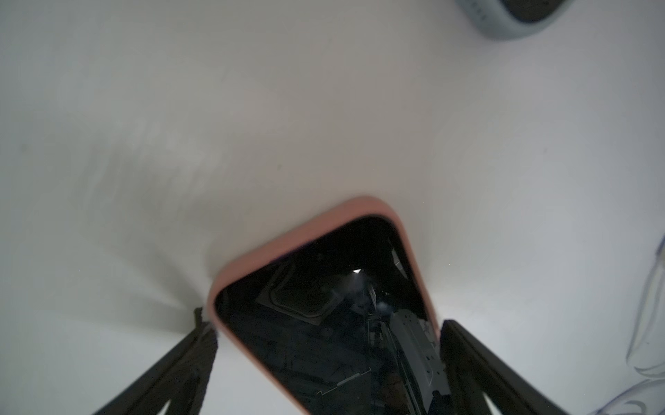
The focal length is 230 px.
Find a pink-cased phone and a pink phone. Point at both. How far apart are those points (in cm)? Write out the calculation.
Pink-cased phone: at (363, 206), depth: about 8.2 cm
Pink phone: at (319, 303), depth: about 9.1 cm
Gap across the image: about 3.9 cm
Depth gap = 9.1 - 8.2 = 0.9 cm
Straight-line distance = sqrt(gap across the image^2 + depth gap^2) = sqrt(3.9^2 + 0.9^2) = 4.0 cm
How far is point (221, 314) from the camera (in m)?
0.087
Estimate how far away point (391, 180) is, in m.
0.081
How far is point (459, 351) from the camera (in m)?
0.083
